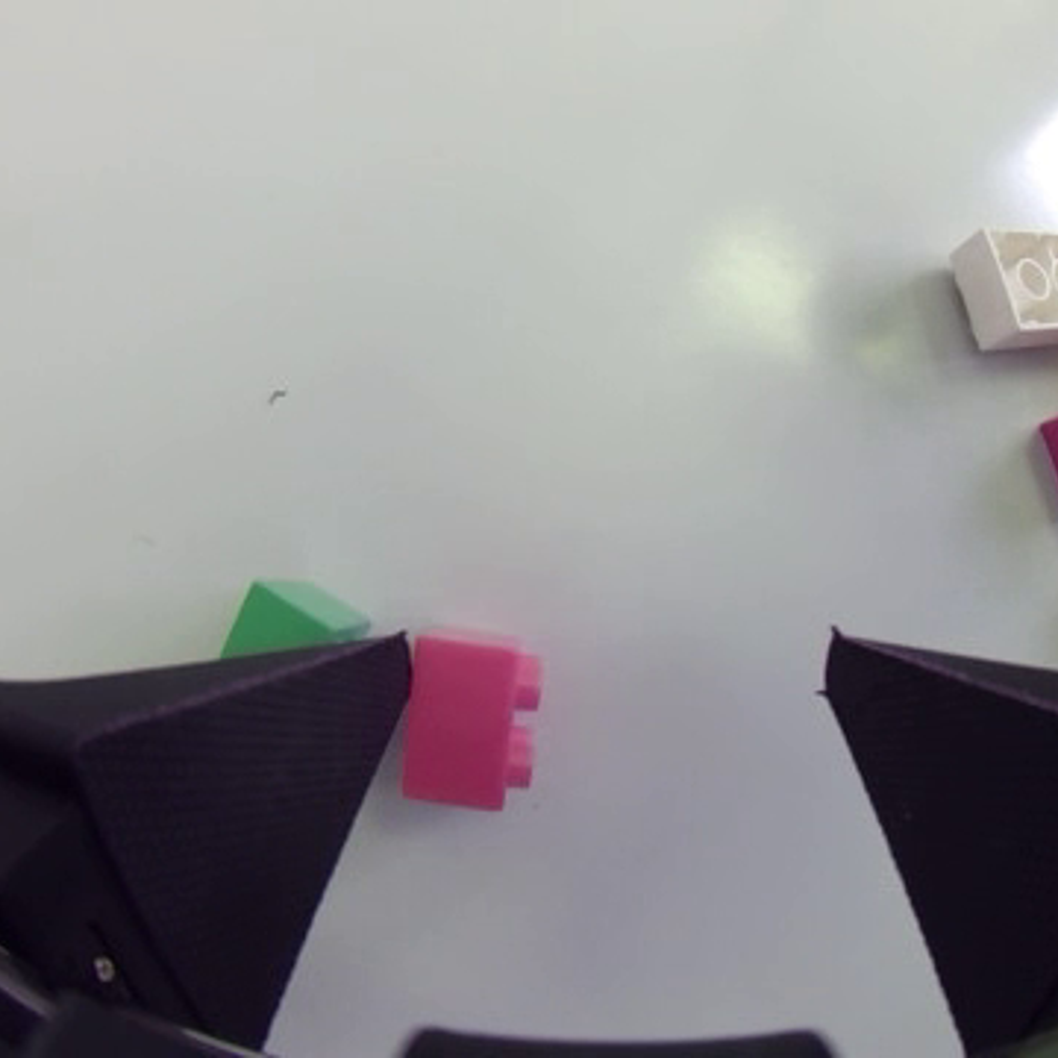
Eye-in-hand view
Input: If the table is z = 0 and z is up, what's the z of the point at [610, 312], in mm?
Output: 0 millimeters.
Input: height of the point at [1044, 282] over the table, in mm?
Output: 20 millimeters.
